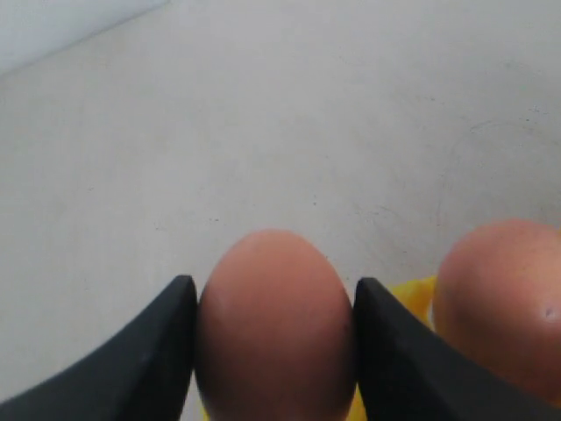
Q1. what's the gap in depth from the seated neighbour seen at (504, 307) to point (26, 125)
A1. It's 30.2 centimeters farther away.

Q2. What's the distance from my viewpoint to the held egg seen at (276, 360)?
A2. Looks like 9.0 centimeters.

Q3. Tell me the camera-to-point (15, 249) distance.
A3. Looks like 28.5 centimeters.

